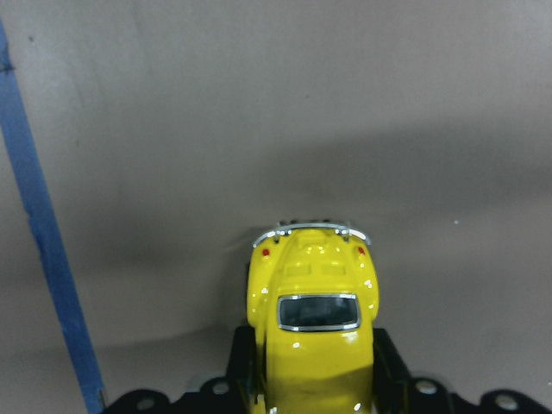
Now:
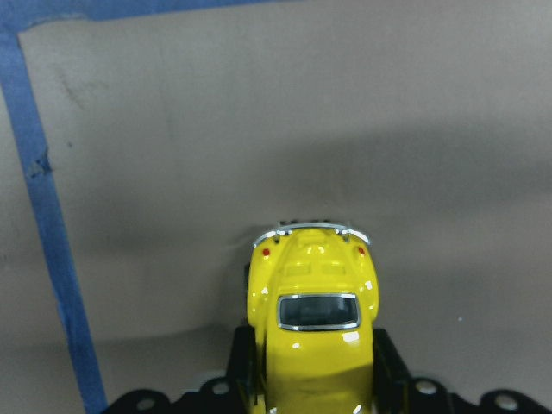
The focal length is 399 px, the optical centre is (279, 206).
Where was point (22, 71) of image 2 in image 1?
out of view
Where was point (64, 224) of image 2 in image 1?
[30, 130]
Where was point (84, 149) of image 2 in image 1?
[47, 45]
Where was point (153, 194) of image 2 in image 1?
[123, 93]
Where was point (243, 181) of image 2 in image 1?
[217, 75]
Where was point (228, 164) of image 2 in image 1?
[200, 56]
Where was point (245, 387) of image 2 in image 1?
on the gripper
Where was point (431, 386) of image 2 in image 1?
on the gripper
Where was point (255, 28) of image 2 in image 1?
out of view
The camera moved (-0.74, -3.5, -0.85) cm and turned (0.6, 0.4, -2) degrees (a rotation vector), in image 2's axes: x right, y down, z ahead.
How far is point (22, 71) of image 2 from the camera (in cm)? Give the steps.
In image 1: out of view, so can't triangulate
Estimated depth ~ 13.5 cm
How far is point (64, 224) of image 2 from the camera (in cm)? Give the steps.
In image 1: (30, 130)
Lens distortion: small
With the camera's turn undone = (30, 130) rotated by (-0.6, -0.4, 2) degrees = (29, 125)
Shift in y = 125 - 224 = -99 px
Pixels from centre = 125 - 206 = -81 px
Depth = (focal length * move down - pixels from centre * move ahead) / shift = (399 * (-3.5) - (-81) * (-0.85)) / (-99) = (-1396.5 - 68.85) / (-99) = -1465.35 / (-99) = 14.8 cm
